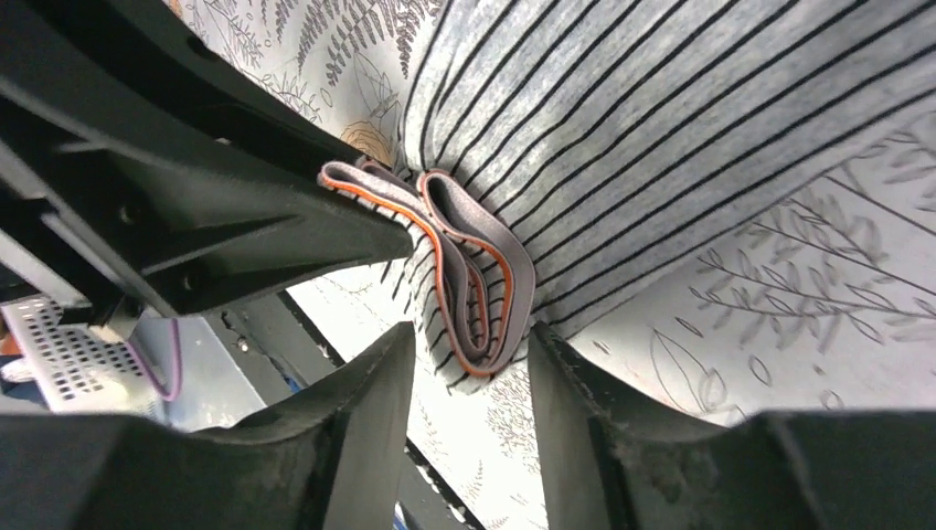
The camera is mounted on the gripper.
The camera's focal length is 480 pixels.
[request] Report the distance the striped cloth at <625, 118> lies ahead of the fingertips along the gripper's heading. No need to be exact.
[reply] 21 mm.
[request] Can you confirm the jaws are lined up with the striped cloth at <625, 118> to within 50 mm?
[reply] Nope.
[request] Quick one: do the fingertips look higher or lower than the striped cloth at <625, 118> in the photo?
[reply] Lower.
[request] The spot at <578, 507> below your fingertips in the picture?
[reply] Yep.
